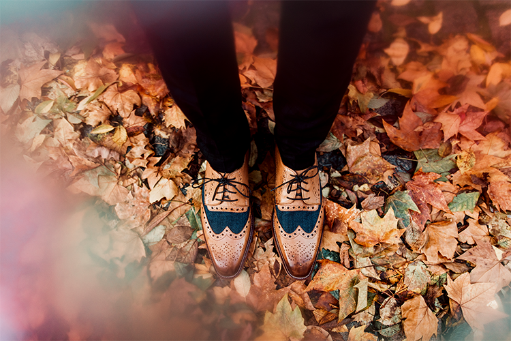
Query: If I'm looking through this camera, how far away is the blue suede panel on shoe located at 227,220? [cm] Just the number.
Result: 55.8
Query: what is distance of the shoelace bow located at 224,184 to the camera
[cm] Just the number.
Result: 54.9
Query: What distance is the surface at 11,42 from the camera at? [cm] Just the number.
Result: 64.4
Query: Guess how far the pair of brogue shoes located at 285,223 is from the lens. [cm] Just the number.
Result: 55.7
